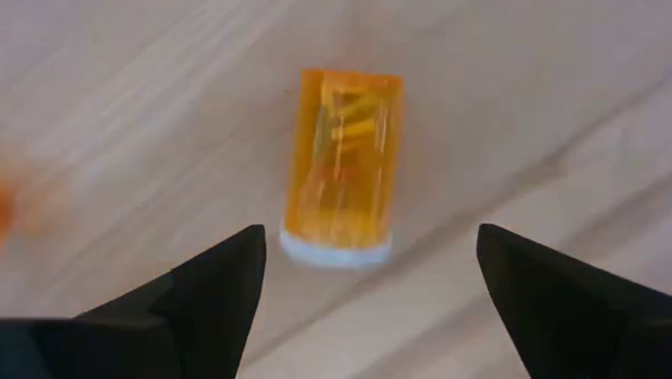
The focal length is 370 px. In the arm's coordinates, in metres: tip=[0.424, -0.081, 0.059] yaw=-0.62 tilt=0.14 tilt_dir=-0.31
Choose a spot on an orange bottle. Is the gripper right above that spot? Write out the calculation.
Orange bottle: pixel (336, 224)
Where the gripper would land: (358, 209)
Gap right in the image ≈ -0.009 m
Gap up in the image ≈ -0.004 m
Image right, in the arm's axes = (cos(yaw), sin(yaw)) = (cos(-0.62), sin(-0.62)) = (0.814, -0.581)
Image up, in the arm's axes = (-sin(yaw), cos(yaw)) = (0.581, 0.814)
Move = gap right × image right + gap up × image up = -0.009 × (0.814, -0.581) + (-0.004) × (0.581, 0.814) = (-0.010, 0.002) m
Target = tip + move = (0.424, -0.081) + (-0.010, 0.002) = (0.414, -0.079) m
Length of the move = √((-0.010)² + 0.002²) = 0.010 m
Lined up (within 0.02 m)? 0.010 < 0.02, so yes
